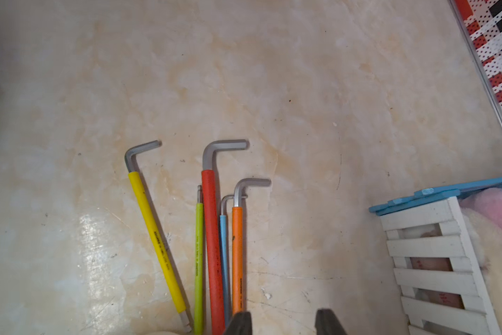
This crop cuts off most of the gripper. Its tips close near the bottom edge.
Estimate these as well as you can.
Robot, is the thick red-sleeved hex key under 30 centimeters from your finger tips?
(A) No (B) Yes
B

